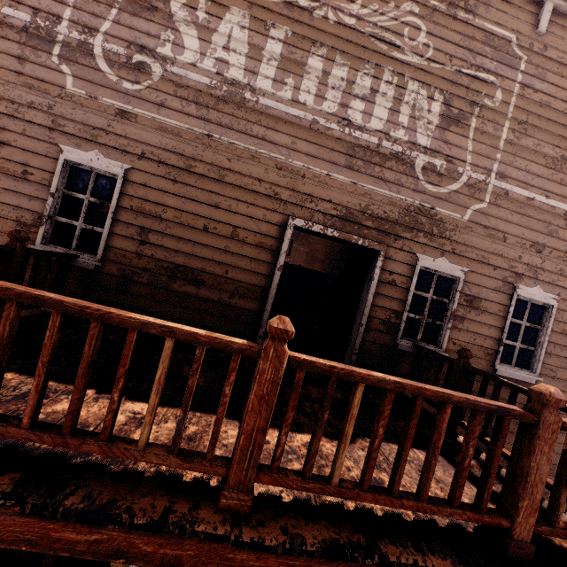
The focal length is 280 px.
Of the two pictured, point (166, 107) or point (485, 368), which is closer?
point (166, 107)

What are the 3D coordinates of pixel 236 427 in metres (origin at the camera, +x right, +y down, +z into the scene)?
(-0.41, 1.26, 2.48)

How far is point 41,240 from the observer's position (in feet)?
14.1

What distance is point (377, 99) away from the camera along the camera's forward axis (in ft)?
16.1

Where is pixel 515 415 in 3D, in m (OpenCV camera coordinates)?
(1.50, 0.85, 1.84)

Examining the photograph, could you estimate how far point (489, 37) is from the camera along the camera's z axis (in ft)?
16.8

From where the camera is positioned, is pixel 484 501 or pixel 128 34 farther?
pixel 128 34

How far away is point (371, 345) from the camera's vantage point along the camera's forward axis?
5.01m

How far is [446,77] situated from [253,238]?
4.49 meters

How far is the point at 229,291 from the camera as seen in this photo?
4680 mm

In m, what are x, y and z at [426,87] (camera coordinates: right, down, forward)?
(2.53, -3.47, 5.01)

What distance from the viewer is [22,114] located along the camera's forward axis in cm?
425

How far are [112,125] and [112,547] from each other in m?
5.13

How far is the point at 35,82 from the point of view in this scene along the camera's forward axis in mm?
4273

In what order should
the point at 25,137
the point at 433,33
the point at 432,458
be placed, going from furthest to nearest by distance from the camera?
the point at 433,33 > the point at 25,137 > the point at 432,458

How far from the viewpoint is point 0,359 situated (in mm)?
1494

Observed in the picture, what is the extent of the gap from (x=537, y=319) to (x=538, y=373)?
7.97 ft

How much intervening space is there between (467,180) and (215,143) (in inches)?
176

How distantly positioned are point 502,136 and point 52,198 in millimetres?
7696

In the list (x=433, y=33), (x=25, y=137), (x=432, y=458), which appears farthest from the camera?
(x=433, y=33)

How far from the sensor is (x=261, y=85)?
4660 millimetres

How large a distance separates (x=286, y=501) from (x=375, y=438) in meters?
0.69

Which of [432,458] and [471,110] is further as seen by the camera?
[471,110]
